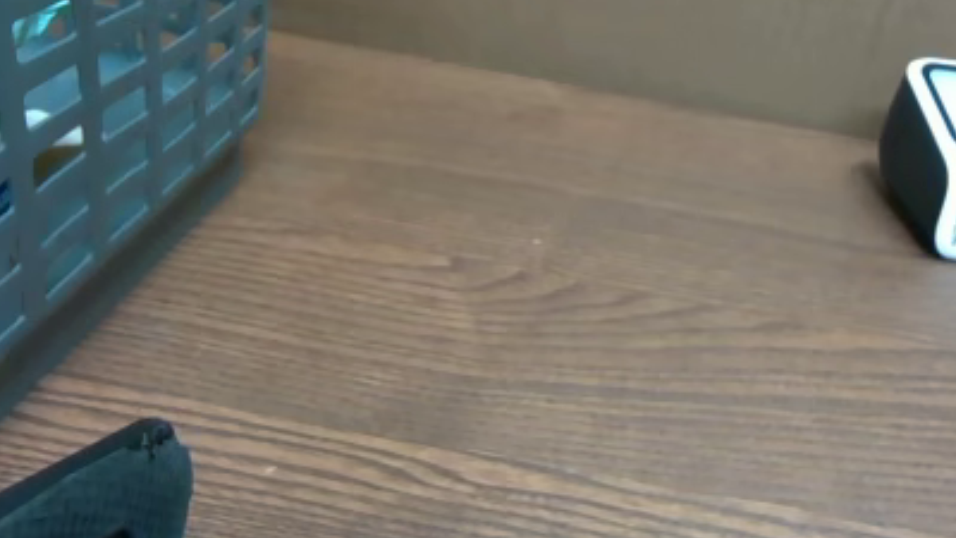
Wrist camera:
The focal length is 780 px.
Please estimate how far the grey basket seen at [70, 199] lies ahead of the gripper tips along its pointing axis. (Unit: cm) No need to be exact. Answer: about 17cm
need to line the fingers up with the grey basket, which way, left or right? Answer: left
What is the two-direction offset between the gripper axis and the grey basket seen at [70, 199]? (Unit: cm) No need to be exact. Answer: left: 18cm, down: 5cm
